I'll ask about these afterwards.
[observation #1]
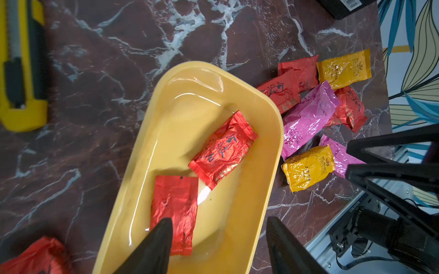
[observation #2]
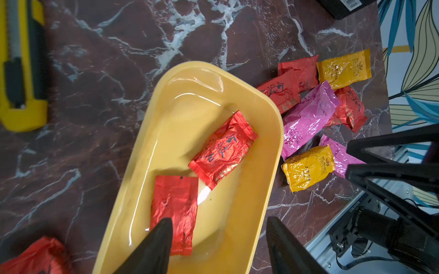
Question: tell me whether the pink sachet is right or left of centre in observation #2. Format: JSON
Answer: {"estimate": "right"}

